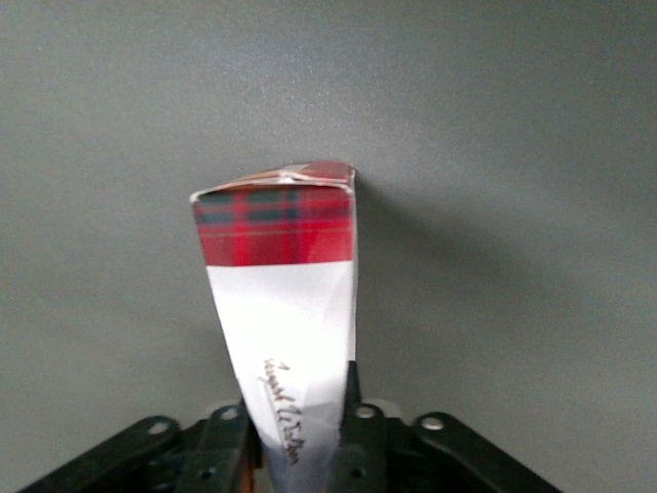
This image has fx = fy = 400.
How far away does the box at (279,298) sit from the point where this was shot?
Approx. 0.096m.
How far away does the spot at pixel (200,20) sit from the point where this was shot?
Approx. 0.187m.
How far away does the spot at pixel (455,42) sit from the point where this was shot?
Approx. 0.181m.
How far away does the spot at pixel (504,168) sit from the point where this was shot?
Approx. 0.192m.
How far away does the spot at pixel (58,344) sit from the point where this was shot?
Approx. 0.235m.
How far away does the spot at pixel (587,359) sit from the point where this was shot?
Approx. 0.212m.
